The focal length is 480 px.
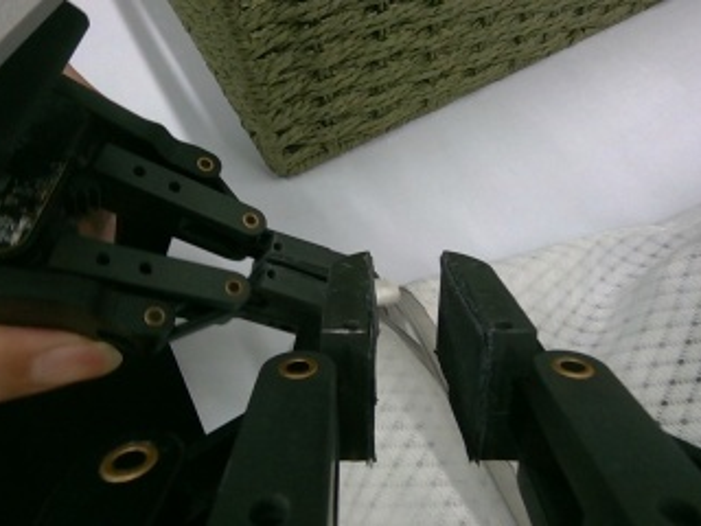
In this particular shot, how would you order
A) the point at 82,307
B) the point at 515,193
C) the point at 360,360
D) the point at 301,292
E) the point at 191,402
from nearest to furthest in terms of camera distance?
the point at 360,360 < the point at 82,307 < the point at 301,292 < the point at 191,402 < the point at 515,193

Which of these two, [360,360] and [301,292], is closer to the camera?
[360,360]

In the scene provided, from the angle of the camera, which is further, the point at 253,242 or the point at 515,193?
the point at 515,193

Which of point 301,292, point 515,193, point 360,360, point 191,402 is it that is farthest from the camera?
point 515,193

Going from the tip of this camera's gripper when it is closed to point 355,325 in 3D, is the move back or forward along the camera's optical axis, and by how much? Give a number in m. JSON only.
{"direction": "back", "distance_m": 0.036}

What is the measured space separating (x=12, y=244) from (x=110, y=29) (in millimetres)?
261

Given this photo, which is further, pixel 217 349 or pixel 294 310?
pixel 217 349

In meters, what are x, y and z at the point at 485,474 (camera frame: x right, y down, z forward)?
(0.049, 0.076, 0.169)

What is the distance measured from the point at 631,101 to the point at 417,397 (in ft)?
0.64

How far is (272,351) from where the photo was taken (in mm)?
201

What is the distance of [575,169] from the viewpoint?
228 mm

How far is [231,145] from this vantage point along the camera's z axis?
254 mm

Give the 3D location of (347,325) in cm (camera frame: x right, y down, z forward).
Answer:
(0.0, 1.0, 7.6)

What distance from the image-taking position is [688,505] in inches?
1.69

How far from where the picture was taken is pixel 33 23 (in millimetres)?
75

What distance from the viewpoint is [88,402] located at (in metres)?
0.20

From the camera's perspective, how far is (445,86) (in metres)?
0.24

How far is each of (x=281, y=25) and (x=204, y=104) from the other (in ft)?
0.36

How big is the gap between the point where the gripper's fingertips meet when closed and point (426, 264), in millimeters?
103

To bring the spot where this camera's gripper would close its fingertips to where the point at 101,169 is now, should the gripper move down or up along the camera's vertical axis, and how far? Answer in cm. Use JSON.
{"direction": "up", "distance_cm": 3.1}

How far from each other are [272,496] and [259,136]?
19.8 cm

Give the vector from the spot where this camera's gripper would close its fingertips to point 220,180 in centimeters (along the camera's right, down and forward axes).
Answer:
(-5.2, -3.2, 3.6)

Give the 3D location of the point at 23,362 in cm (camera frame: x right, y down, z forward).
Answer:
(-7.8, 2.4, 11.6)

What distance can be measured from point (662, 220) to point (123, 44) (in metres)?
0.32

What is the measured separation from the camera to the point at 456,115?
0.825ft

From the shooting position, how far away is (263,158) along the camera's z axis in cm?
23.8

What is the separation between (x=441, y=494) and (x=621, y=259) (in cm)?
12.5
